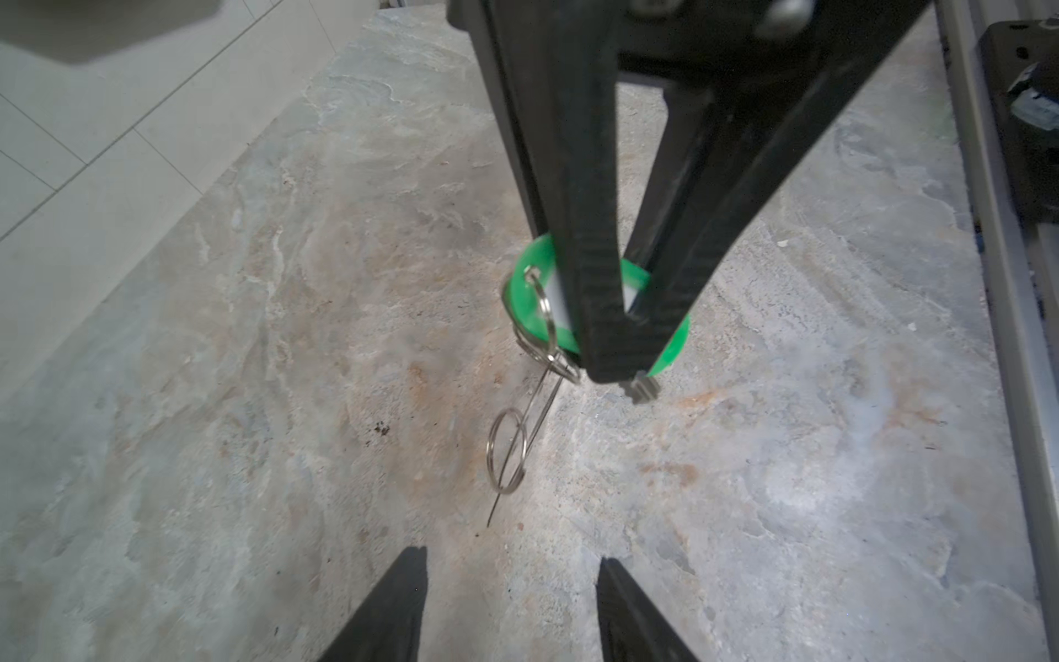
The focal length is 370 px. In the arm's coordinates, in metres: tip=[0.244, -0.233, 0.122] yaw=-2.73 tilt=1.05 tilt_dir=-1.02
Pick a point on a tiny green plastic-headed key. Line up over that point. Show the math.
Tiny green plastic-headed key: pixel (538, 256)
Where the gripper would land: (560, 584)
Error right in the image ≈ 0.019 m, after correcting for the viewing angle (in raw pixels, the point is left of the landing spot)
Error up in the image ≈ 0.048 m
Image right, in the arm's axes = (cos(yaw), sin(yaw)) = (cos(-2.73), sin(-2.73)) = (-0.916, -0.400)
Image up, in the arm's axes = (-sin(yaw), cos(yaw)) = (0.400, -0.916)
Move = error right × image right + error up × image up = 0.019 × (-0.916, -0.400) + 0.048 × (0.400, -0.916) = (0.002, -0.052) m
Target = tip + move = (0.244, -0.233) + (0.002, -0.052) = (0.246, -0.285) m
Distance to move = √(0.002² + (-0.052)²) = 0.052 m
Lined up to begin with (within 0.02 m)? 0.052 ≥ 0.02, so no
